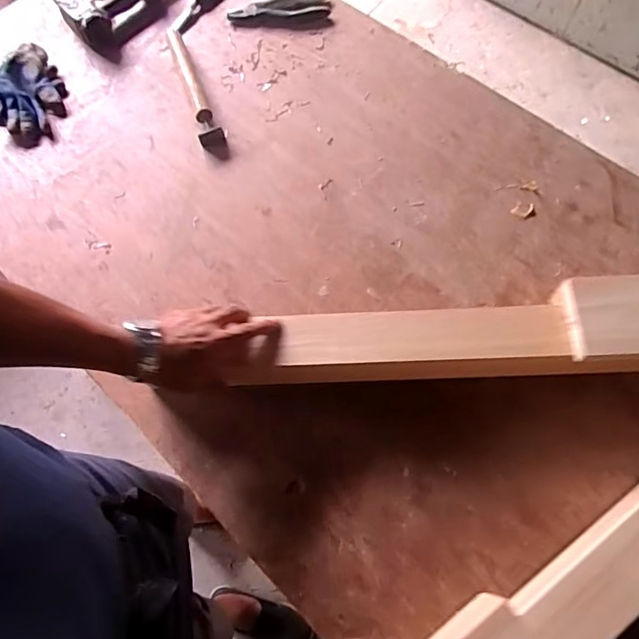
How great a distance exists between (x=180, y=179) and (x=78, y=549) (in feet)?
2.462

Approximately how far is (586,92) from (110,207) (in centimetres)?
196.5

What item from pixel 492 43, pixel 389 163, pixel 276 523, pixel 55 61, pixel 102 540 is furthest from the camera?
pixel 492 43

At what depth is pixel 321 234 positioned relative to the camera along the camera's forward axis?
0.859m

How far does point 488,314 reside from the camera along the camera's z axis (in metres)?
0.682

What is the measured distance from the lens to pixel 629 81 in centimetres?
203.3

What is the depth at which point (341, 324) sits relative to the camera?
0.689 meters

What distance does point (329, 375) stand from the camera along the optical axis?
70.0cm

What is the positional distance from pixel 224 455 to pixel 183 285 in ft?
0.948

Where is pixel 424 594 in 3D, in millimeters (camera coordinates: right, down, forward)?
(128, 334, 608)

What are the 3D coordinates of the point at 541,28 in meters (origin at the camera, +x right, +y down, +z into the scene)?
(0.921, -1.205, 2.181)

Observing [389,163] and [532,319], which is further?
[389,163]

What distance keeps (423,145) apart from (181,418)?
626 mm

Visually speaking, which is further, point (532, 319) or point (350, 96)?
point (350, 96)

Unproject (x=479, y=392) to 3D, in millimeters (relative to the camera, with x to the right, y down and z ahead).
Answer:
(228, 104, 728)

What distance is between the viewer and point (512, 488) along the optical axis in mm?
669

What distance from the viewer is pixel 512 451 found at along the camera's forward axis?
69.3 centimetres

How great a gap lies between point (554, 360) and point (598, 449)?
145 millimetres

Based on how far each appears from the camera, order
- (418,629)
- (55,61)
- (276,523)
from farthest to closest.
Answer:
(55,61)
(276,523)
(418,629)

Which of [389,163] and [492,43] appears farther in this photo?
[492,43]

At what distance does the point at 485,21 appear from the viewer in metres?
2.244

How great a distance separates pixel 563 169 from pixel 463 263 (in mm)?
256

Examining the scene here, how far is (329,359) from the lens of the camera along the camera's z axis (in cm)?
66.6
